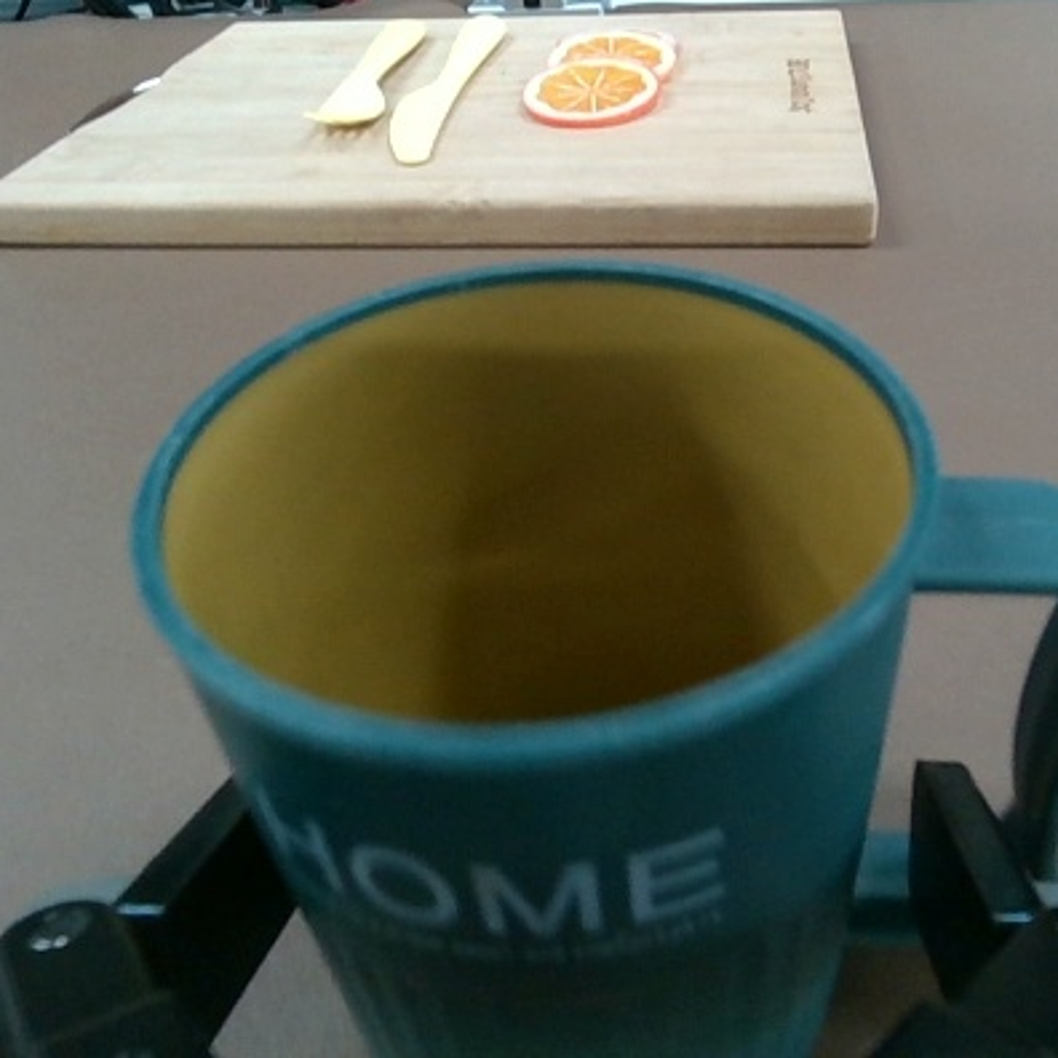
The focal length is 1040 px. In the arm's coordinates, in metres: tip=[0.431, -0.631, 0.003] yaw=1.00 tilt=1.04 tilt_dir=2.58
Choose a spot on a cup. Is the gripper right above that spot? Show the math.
Cup: pixel (535, 562)
Going straight down, the gripper lands at: (612, 871)
Gap right in the picture ≈ -0.007 m
Gap up in the picture ≈ 0.013 m
Picture right, in the arm's axes = (cos(yaw), sin(yaw)) = (cos(1.00), sin(1.00)) = (0.540, 0.841)
Picture up, in the arm's axes = (-sin(yaw), cos(yaw)) = (-0.841, 0.540)
Move = gap right × picture right + gap up × picture up = -0.007 × (0.540, 0.841) + 0.013 × (-0.841, 0.540) = (-0.015, 0.001) m
Goal = tip + move = (0.431, -0.631) + (-0.015, 0.001) = (0.416, -0.630) m
Distance to move = √((-0.015)² + 0.001²) = 0.015 m
Lined up (within 0.02 m)? 0.015 < 0.02, so yes
